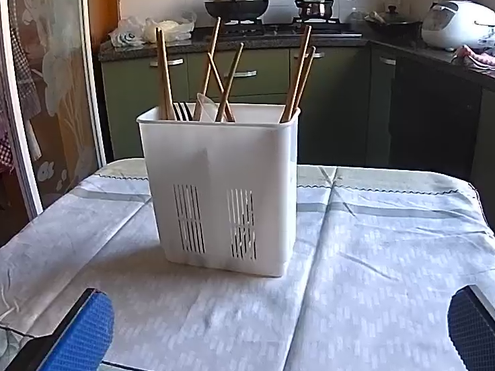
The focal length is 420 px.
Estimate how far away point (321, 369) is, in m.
0.291
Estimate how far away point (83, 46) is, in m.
1.544
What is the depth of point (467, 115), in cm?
118.2
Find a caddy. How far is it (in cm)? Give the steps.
Location: (222, 193)
Endpoints: (149, 187), (296, 191)
Size in pixels = √((296 − 149)² + (191 − 187)²) = 147 px
Actual size ≈ 14.0 cm
Distance = focal length × actual size / size in pixels = 420 × 14.0 / 147 = 40.0 cm
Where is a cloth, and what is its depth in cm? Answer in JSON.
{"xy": [279, 342], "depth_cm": 32.1}
